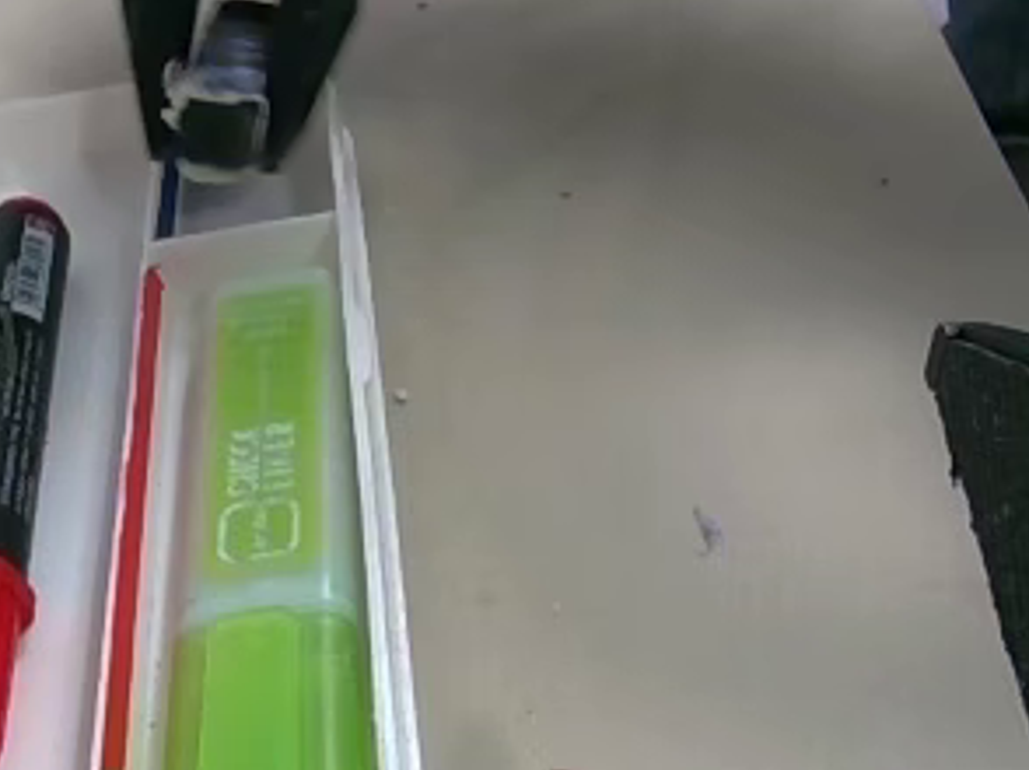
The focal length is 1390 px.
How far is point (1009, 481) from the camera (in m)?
0.092
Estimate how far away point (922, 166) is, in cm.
29.7
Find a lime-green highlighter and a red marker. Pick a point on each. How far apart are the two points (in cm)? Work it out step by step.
Lime-green highlighter: pixel (271, 743), depth ≈ 19.5 cm
Red marker: pixel (22, 246), depth ≈ 27.8 cm
Gap in the image plane ≈ 9.2 cm
Depth gap = 27.8 - 19.5 = 8.3 cm
Distance = √(gap in the image plane² + depth gap²) = √(9.2² + 8.3²) = 12.4 cm
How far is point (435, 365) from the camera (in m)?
0.262
